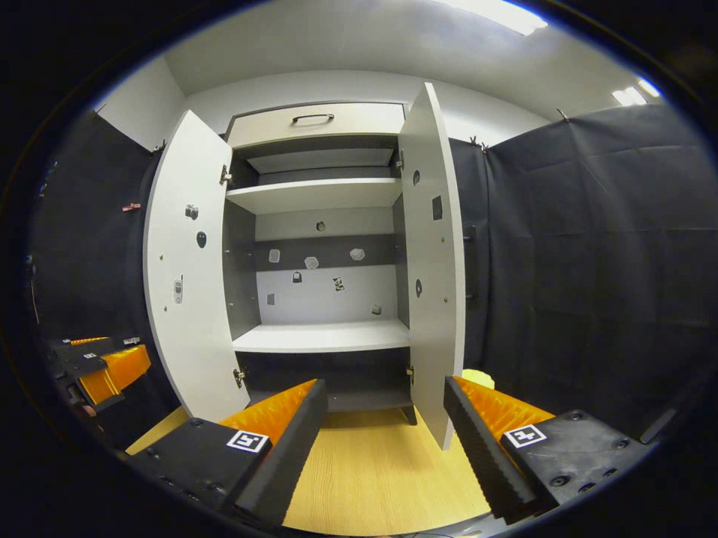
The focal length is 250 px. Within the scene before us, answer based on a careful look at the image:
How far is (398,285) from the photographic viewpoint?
2.461 feet

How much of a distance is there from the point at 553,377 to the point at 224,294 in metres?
1.278

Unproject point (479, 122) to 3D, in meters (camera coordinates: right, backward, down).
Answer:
(0.740, -1.128, -1.088)

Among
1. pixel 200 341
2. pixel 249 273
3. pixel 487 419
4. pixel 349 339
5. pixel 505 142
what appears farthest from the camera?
pixel 505 142

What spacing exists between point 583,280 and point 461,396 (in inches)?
37.98

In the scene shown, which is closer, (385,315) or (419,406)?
(419,406)

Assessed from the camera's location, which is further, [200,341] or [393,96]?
[393,96]

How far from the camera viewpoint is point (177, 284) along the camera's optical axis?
361mm

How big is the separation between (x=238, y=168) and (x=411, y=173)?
0.534 meters

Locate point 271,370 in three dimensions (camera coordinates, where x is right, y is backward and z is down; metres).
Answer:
(-0.317, -0.733, 0.401)

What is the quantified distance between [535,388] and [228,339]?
1.230 m

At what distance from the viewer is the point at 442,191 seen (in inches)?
12.03

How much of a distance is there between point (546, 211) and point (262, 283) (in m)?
1.207

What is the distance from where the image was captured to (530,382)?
2.548 ft

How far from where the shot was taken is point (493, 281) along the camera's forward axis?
3.457 feet

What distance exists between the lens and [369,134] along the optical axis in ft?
1.762

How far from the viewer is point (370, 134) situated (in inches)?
21.24

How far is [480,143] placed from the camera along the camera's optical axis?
111.2 cm

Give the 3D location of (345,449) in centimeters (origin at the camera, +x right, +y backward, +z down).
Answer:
(-5.0, -43.9, 51.3)

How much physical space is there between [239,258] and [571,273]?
3.967ft

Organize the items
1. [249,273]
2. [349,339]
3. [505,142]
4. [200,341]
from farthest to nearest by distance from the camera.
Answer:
[505,142]
[249,273]
[349,339]
[200,341]

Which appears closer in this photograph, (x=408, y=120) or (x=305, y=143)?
(x=408, y=120)

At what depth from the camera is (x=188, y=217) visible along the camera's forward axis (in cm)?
38.8
